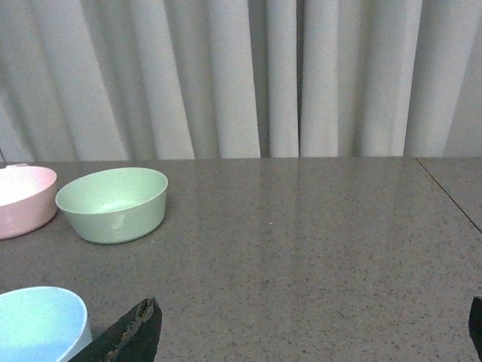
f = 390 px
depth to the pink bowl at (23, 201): 404mm
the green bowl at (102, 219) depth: 379mm
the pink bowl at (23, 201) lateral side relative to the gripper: Left
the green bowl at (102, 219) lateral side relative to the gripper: Left
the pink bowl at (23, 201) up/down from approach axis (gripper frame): Down by 116mm
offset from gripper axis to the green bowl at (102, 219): Left by 178mm, down by 120mm
